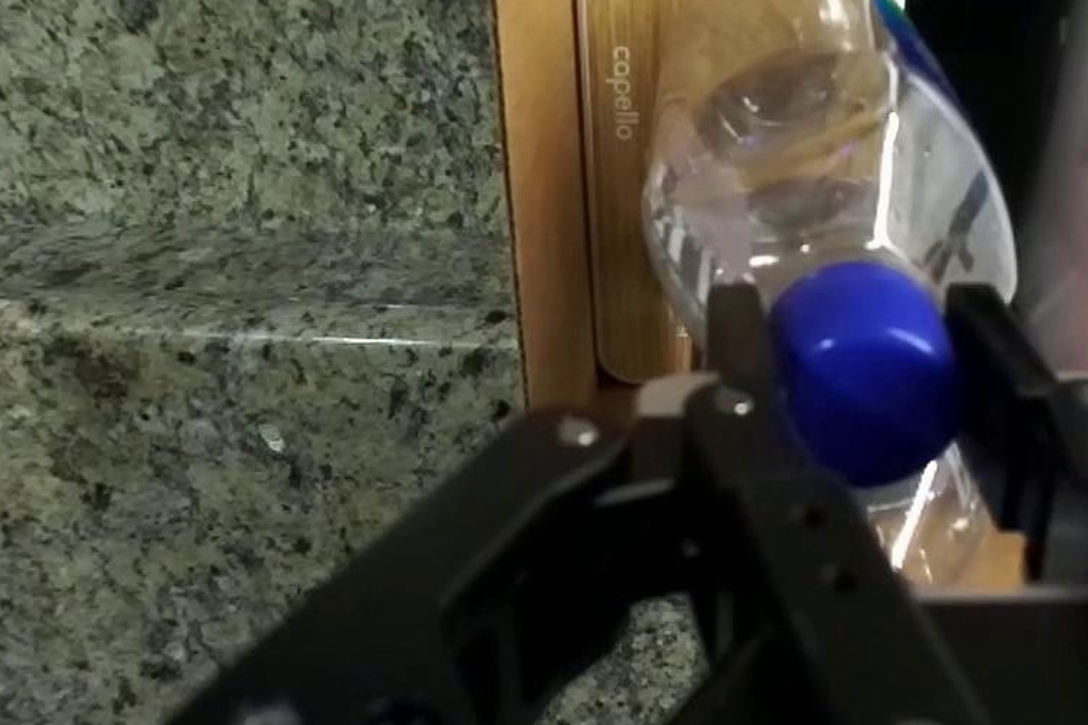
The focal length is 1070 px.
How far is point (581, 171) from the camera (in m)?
0.34
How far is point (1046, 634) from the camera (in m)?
0.09
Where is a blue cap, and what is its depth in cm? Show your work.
Position in the image: (860, 332)
Edges: (843, 262), (892, 480)
Apparent size = √((892 - 843)² + (480 - 262)²) = 223 px
True size ≈ 3.4 cm
Distance from the camera = focal length · true size / apparent size = 1070 · 3.4 / 223 = 16.3 cm
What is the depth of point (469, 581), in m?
0.10
